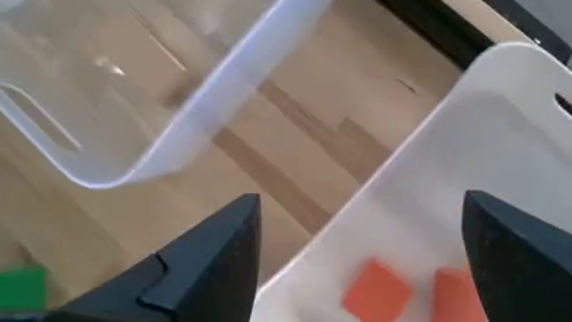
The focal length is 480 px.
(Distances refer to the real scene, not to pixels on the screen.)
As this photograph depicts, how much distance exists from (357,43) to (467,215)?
22.0cm

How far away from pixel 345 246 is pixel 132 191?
14.3cm

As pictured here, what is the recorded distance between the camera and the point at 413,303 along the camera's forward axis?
285 mm

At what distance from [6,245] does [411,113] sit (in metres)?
0.279

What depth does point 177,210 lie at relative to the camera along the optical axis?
31.4 cm

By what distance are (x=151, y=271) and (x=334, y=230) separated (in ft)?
0.758

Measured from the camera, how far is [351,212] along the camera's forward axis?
0.965 ft

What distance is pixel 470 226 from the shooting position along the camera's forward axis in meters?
0.100

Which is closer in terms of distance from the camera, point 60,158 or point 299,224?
point 60,158

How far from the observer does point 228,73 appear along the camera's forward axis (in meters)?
0.244

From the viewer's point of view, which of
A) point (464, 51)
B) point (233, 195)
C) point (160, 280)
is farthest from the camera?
point (233, 195)

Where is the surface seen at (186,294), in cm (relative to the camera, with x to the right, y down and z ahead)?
(-1.3, 1.8, 6.5)

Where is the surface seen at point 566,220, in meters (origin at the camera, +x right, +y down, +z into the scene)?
(0.167, 0.035, 0.273)

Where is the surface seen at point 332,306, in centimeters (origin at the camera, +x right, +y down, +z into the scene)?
(2.9, 8.8, 29.2)

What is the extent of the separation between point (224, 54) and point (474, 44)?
16.0 centimetres

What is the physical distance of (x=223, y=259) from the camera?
0.078 meters

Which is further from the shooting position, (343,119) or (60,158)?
(343,119)

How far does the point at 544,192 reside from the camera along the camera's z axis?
27.6 cm

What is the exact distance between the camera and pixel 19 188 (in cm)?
33.1

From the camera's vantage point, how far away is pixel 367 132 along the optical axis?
298 mm

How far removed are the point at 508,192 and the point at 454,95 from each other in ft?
0.262

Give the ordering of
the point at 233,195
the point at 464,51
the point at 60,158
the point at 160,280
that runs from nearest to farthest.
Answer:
1. the point at 160,280
2. the point at 60,158
3. the point at 464,51
4. the point at 233,195

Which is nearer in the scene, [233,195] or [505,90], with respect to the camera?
[505,90]
